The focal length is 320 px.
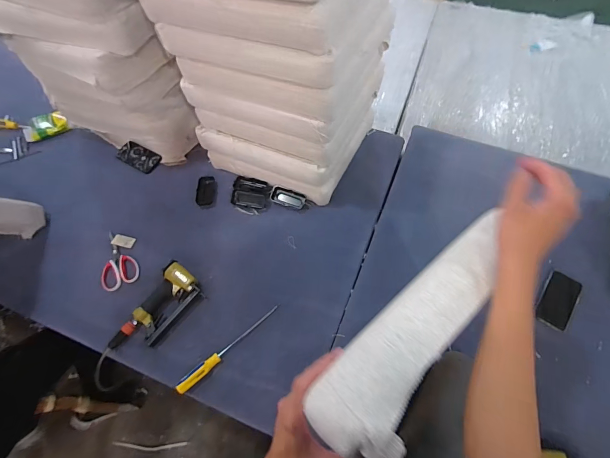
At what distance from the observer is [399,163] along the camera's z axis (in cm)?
116.9

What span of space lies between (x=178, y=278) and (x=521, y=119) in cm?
157.4

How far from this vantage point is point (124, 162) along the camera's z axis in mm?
1217

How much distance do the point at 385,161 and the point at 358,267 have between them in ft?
1.419

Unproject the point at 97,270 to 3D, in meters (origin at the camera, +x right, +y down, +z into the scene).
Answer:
(-0.623, 0.126, 0.983)

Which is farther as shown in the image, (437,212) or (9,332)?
(9,332)

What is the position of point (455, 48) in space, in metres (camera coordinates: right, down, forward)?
(0.823, -0.982, 1.763)

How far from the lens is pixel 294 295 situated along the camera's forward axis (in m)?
0.907

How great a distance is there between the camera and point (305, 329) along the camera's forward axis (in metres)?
0.871

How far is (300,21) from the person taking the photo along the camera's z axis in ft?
2.004

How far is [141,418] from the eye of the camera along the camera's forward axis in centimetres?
155.6

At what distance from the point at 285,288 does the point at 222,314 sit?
18.6 cm

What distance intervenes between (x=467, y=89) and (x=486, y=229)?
1.391m

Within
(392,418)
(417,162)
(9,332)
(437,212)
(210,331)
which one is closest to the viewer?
(392,418)

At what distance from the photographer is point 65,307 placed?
0.916 meters

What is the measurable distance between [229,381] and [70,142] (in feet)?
3.707

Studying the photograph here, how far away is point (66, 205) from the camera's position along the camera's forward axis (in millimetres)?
1135

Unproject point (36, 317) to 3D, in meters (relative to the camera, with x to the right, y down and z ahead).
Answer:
(-0.739, 0.245, 0.906)

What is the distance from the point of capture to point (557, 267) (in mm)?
905

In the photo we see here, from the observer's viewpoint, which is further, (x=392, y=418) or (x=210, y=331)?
(x=210, y=331)

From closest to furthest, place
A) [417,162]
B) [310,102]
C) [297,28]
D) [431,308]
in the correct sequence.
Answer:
[431,308], [297,28], [310,102], [417,162]

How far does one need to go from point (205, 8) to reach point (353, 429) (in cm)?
79.8

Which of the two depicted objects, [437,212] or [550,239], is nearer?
[550,239]
